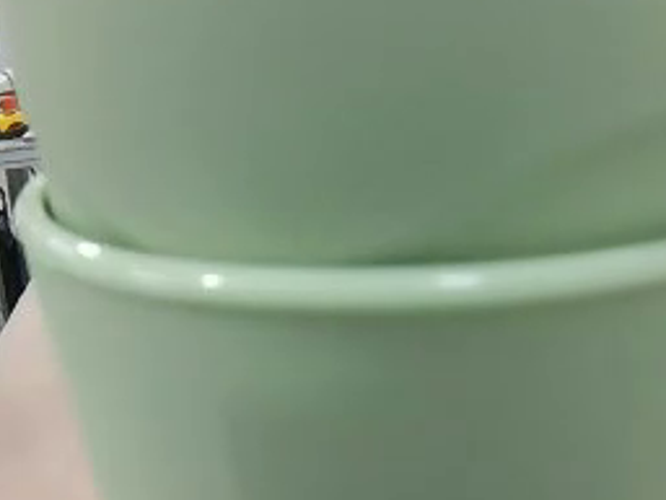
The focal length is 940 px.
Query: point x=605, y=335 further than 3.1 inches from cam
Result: Nope
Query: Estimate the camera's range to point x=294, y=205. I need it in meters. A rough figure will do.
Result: 0.06 meters
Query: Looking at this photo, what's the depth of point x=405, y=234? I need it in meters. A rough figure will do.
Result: 0.06 meters
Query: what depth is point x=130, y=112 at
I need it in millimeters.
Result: 64 millimeters
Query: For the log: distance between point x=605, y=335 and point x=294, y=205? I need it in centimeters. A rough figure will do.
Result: 2 centimeters
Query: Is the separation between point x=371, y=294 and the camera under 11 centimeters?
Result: Yep
